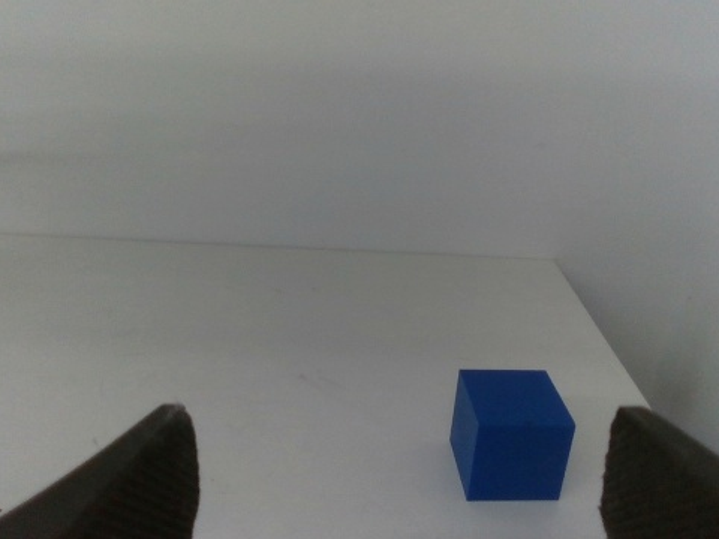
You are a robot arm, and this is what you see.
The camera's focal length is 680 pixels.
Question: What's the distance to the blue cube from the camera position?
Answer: 33.3 cm

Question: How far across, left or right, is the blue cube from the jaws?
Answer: Right: 6.4 cm

